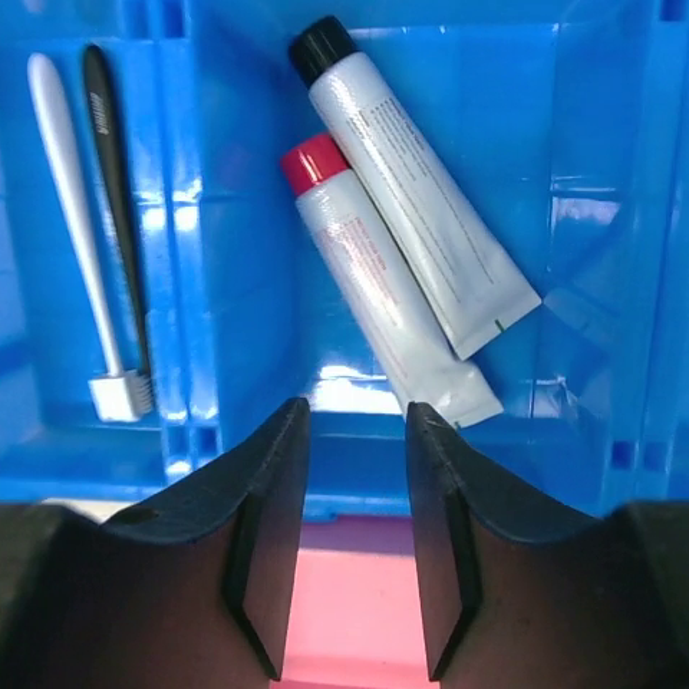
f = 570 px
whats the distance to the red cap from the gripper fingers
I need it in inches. 5.5
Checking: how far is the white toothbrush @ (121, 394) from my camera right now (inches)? 11.7
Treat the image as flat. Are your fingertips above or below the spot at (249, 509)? Above
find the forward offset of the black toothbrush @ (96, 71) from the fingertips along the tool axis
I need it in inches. 7.3
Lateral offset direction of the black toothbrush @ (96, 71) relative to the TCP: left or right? left
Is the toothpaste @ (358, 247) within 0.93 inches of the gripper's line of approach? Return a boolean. False
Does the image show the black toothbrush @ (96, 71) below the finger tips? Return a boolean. False
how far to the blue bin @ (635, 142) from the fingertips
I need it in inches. 4.5
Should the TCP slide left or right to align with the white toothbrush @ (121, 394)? left
